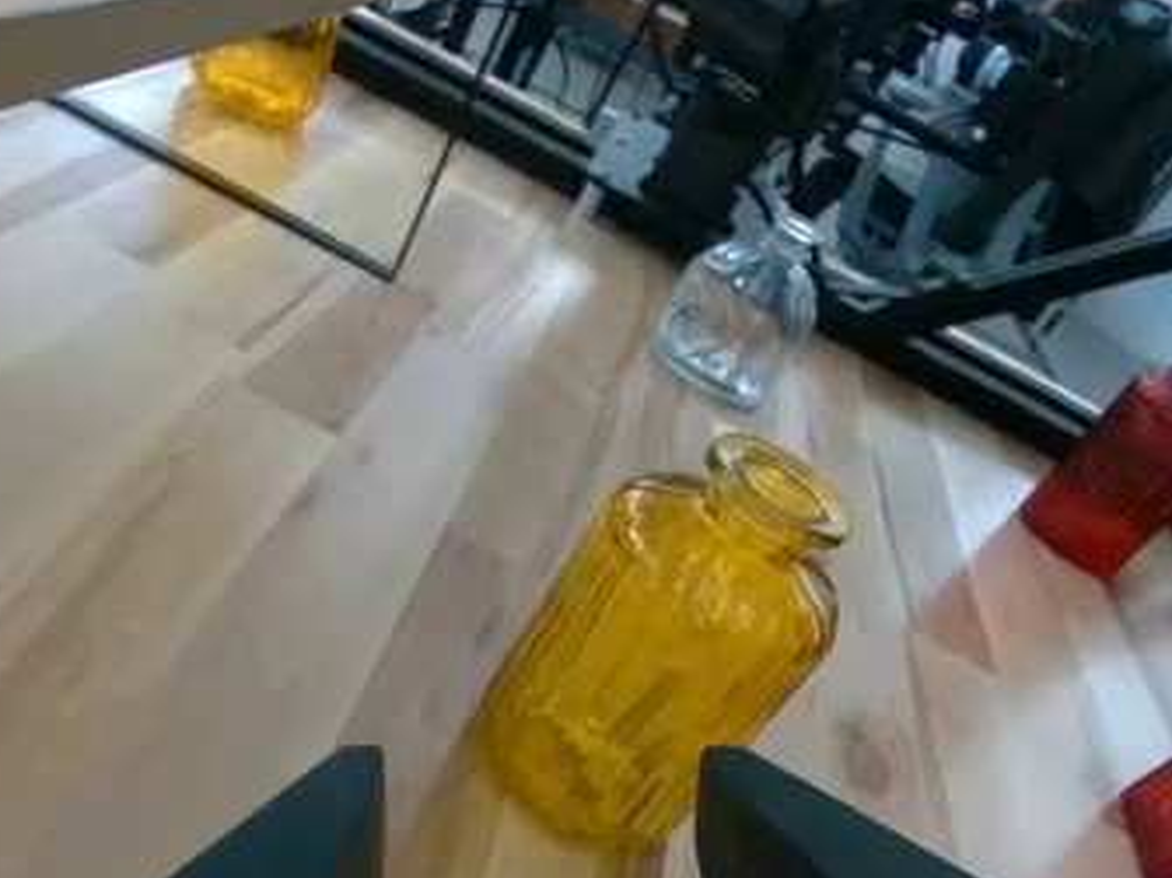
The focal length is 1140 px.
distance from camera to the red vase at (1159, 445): 53.9 cm
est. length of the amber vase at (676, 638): 10.4 cm
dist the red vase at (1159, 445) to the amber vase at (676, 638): 41.7 cm
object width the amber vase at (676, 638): 5.8 cm
